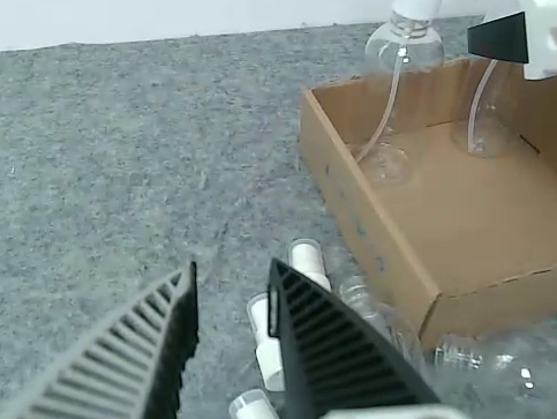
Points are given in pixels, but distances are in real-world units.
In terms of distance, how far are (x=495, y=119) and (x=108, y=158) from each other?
0.845 feet

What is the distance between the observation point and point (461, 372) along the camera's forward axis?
241mm

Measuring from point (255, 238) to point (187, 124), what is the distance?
10.9 cm

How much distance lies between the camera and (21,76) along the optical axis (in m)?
0.386

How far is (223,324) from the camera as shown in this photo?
0.264 meters

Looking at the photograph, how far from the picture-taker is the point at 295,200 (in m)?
0.316

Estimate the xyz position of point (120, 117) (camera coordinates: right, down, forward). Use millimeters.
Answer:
(-111, -65, 361)

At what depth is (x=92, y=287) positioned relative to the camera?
0.271 metres

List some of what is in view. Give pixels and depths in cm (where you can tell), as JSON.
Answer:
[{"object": "loose spray tops", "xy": [308, 256]}, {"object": "box floor", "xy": [487, 211], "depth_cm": 31.9}]

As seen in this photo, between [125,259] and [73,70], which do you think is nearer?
[125,259]

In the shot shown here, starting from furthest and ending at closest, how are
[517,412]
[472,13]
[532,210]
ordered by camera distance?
1. [472,13]
2. [532,210]
3. [517,412]

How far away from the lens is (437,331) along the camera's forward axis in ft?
0.779

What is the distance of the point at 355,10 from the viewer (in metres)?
0.467

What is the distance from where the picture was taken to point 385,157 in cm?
33.9

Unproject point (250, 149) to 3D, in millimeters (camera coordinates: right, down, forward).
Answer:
(-18, -40, 342)

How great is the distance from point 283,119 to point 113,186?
0.124 m

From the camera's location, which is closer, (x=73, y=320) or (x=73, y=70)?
(x=73, y=320)

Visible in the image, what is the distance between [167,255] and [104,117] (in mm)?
132
